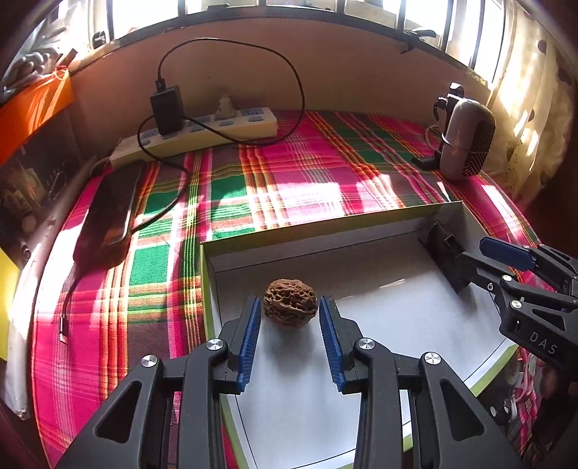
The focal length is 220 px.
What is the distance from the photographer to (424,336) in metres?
0.131

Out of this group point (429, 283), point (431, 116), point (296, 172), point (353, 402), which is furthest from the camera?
point (431, 116)

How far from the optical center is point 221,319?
0.135m

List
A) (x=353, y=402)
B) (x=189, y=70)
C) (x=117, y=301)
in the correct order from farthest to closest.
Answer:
1. (x=189, y=70)
2. (x=117, y=301)
3. (x=353, y=402)

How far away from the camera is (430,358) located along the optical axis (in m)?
0.063

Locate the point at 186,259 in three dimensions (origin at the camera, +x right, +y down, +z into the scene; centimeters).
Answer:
(-8.1, 1.1, 16.3)

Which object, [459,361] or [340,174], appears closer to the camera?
[459,361]

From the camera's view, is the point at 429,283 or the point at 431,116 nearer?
the point at 429,283

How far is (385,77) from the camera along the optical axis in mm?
336

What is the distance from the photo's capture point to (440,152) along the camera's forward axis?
0.262 m

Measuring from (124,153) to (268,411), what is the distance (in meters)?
0.346

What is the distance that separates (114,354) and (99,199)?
7.50 inches

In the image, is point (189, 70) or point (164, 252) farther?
point (189, 70)

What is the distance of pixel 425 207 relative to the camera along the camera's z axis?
16.4 centimetres

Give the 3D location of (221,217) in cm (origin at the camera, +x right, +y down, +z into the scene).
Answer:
(-5.9, -2.4, 18.9)

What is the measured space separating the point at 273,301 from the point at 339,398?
7.3 cm

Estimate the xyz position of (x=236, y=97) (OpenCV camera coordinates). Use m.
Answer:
(-0.096, -0.271, 0.334)

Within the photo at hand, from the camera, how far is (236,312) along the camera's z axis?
0.138 metres

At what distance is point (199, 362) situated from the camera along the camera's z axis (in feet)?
0.219

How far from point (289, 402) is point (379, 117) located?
51.3cm

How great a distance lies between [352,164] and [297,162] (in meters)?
0.071

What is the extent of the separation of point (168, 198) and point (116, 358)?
0.165m

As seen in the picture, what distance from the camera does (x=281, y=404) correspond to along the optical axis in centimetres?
10.5
